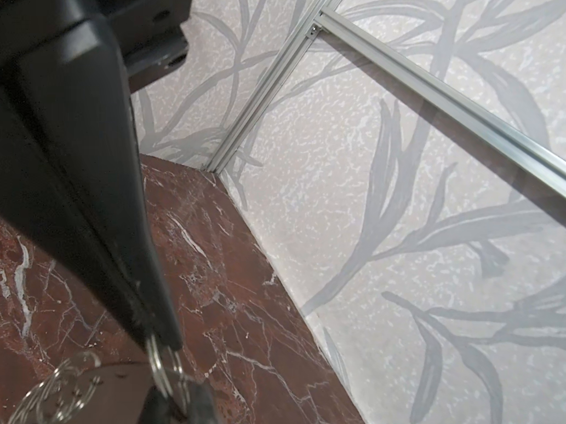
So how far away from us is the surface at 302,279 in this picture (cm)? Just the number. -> 76.1
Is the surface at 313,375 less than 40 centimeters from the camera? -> nope
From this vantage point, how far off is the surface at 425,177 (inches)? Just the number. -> 25.9
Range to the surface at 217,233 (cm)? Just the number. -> 70.2
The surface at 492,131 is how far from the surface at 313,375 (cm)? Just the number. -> 40.1
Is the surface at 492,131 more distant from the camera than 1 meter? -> nope
